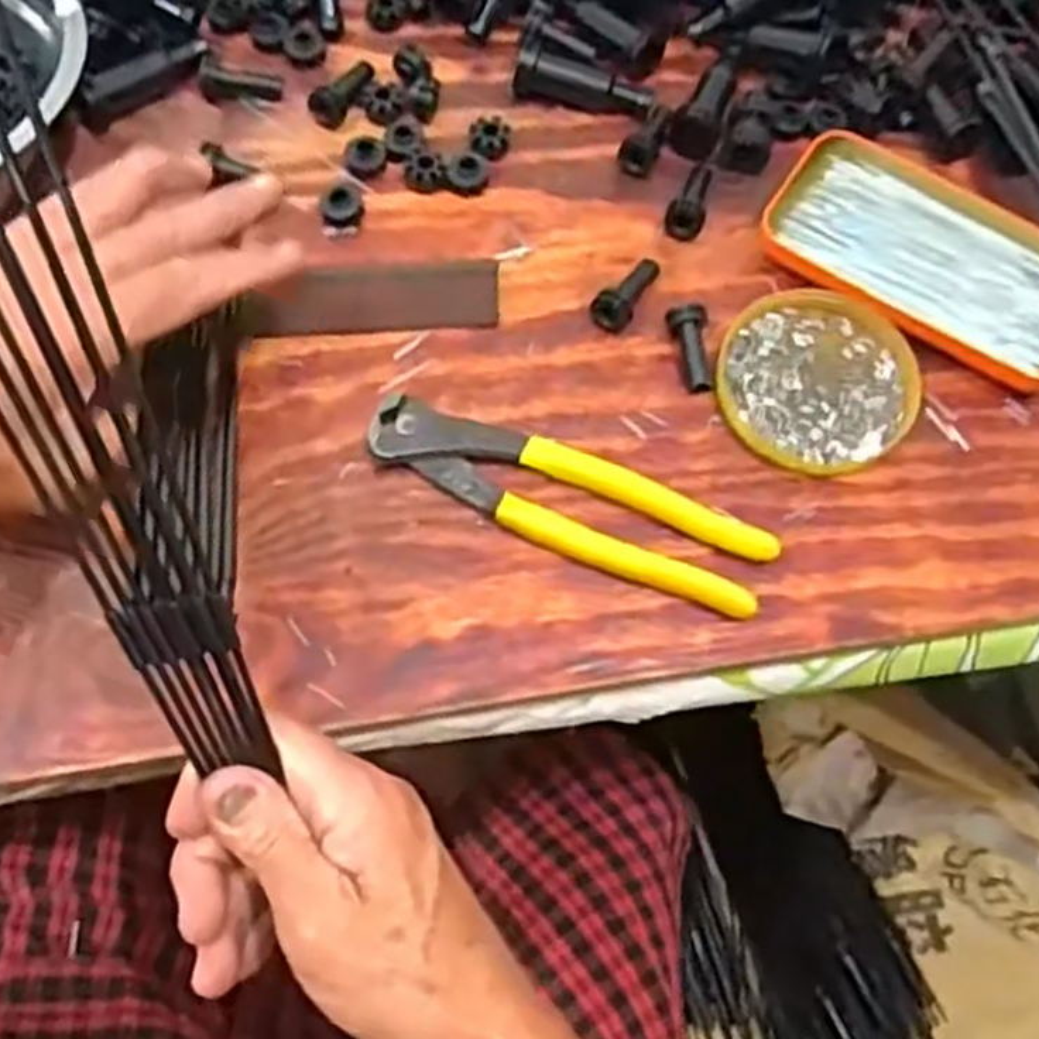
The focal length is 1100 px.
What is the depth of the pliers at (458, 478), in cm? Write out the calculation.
Edges: (366, 440), (758, 603)
Physical size parallel to the image plane ≈ 16.7 cm
Size in the image = sqrt((758 - 366)^2 + (603 - 440)^2) = 425 px
Distance = focal length * physical size / size in the image = 1100 * 16.7 / 425 = 43.2 cm
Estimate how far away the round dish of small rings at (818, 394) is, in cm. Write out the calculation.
Edges: (713, 379), (922, 379)
Physical size parallel to the image plane ≈ 8.8 cm
Size in the image = 922 - 713 = 209 px
Distance = focal length * physical size / size in the image = 1100 * 8.8 / 209 = 46.3 cm
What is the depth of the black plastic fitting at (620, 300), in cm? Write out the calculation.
Edges: (648, 258), (599, 327)
Physical size parallel to the image plane ≈ 3.7 cm
Size in the image = sqrt((648 - 599)^2 + (327 - 258)^2) = 85 px
Distance = focal length * physical size / size in the image = 1100 * 3.7 / 85 = 47.9 cm
